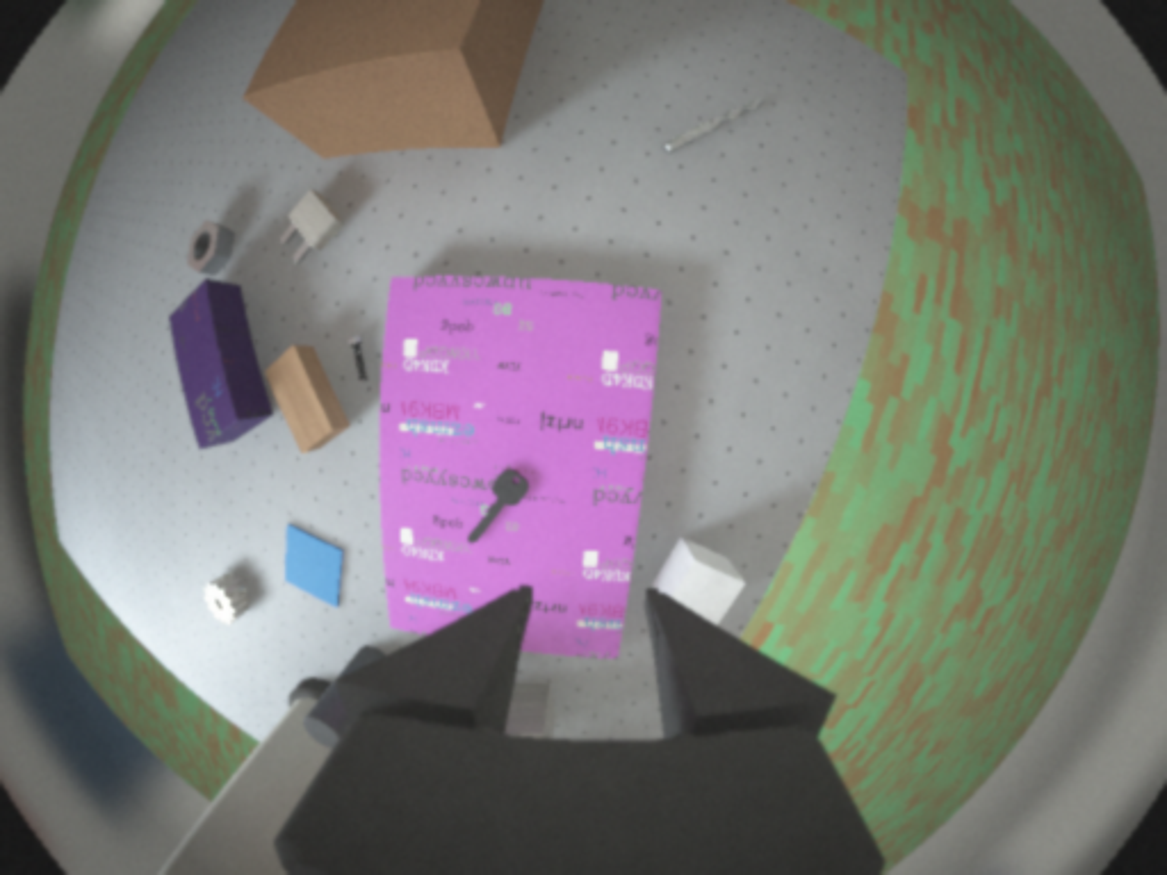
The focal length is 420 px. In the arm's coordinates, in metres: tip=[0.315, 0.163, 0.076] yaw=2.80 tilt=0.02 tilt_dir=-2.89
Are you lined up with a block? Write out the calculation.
Block: pixel (700, 579)
Where the gripper would land: (589, 515)
Gap right in the picture ≈ 0.062 m
Gap up in the picture ≈ -0.031 m
Picture right, in the arm's axes = (cos(yaw), sin(yaw)) = (cos(2.80), sin(2.80)) = (-0.942, 0.335)
Picture up, in the arm's axes = (-sin(yaw), cos(yaw)) = (-0.335, -0.942)
Move = gap right × picture right + gap up × picture up = 0.062 × (-0.942, 0.335) + (-0.031) × (-0.335, -0.942) = (-0.048, 0.050) m
Target = tip + move = (0.315, 0.163) + (-0.048, 0.050) = (0.267, 0.213) m
Distance to move = √((-0.048)² + 0.050²) = 0.069 m
Lined up (within 0.02 m)? 0.069 ≥ 0.02, so no
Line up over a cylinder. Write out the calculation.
Cylinder: pixel (329, 707)
Where the gripper would land: (589, 515)
Gap right in the picture ≈ -0.160 m
Gap up in the picture ≈ -0.121 m
Picture right, in the arm's axes = (cos(yaw), sin(yaw)) = (cos(2.80), sin(2.80)) = (-0.942, 0.335)
Picture up, in the arm's axes = (-sin(yaw), cos(yaw)) = (-0.335, -0.942)
Move = gap right × picture right + gap up × picture up = -0.160 × (-0.942, 0.335) + (-0.121) × (-0.335, -0.942) = (0.191, 0.060) m
Target = tip + move = (0.315, 0.163) + (0.191, 0.060) = (0.506, 0.223) m
Distance to move = √(0.191² + 0.060²) = 0.200 m
Lined up before the move (within 0.02 m)? 0.200 ≥ 0.02, so no
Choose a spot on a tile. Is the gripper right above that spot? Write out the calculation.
Tile: pixel (313, 566)
Where the gripper would land: (589, 515)
Gap right in the picture ≈ -0.201 m
Gap up in the picture ≈ -0.056 m
Picture right, in the arm's axes = (cos(yaw), sin(yaw)) = (cos(2.80), sin(2.80)) = (-0.942, 0.335)
Picture up, in the arm's axes = (-sin(yaw), cos(yaw)) = (-0.335, -0.942)
Move = gap right × picture right + gap up × picture up = -0.201 × (-0.942, 0.335) + (-0.056) × (-0.335, -0.942) = (0.208, -0.015) m
Target = tip + move = (0.315, 0.163) + (0.208, -0.015) = (0.523, 0.148) m
Distance to move = √(0.208² + (-0.015)²) = 0.209 m
Lined up (within 0.02 m)? 0.209 ≥ 0.02, so no
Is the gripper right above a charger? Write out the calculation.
Charger: pixel (313, 224)
Where the gripper would land: (589, 515)
Gap right in the picture ≈ -0.182 m
Gap up in the picture ≈ 0.180 m
Picture right, in the arm's axes = (cos(yaw), sin(yaw)) = (cos(2.80), sin(2.80)) = (-0.942, 0.335)
Picture up, in the arm's axes = (-sin(yaw), cos(yaw)) = (-0.335, -0.942)
Move = gap right × picture right + gap up × picture up = -0.182 × (-0.942, 0.335) + 0.180 × (-0.335, -0.942) = (0.111, -0.231) m
Target = tip + move = (0.315, 0.163) + (0.111, -0.231) = (0.426, -0.068) m
Distance to move = √(0.111² + (-0.231)²) = 0.256 m
Lined up (within 0.02 m)? 0.256 ≥ 0.02, so no
